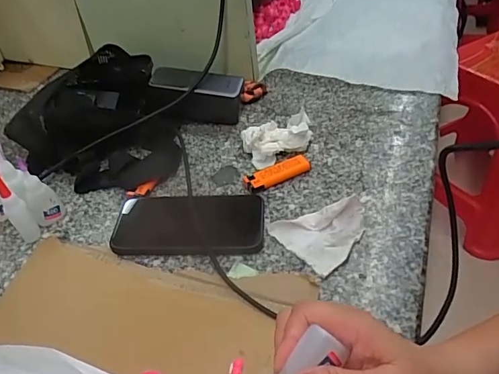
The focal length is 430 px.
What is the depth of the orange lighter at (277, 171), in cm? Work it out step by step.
Opposite edges: (246, 186), (309, 160)
True span across the view ≈ 8.2 cm
Apparent span = √((309 - 246)² + (186 - 160)²) = 68 px
Depth = focal length · true span / apparent span = 430 · 8.2 / 68 = 51.9 cm
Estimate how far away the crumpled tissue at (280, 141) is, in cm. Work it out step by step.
Opposite edges: (242, 148), (310, 122)
True span across the view ≈ 9.3 cm
Apparent span = √((310 - 242)² + (148 - 122)²) = 73 px
Depth = focal length · true span / apparent span = 430 · 9.3 / 73 = 54.8 cm
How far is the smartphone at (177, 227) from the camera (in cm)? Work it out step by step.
Opposite edges: (114, 228), (264, 225)
True span across the view ≈ 16.4 cm
Apparent span = √((264 - 114)² + (228 - 225)²) = 150 px
Depth = focal length · true span / apparent span = 430 · 16.4 / 150 = 47.0 cm
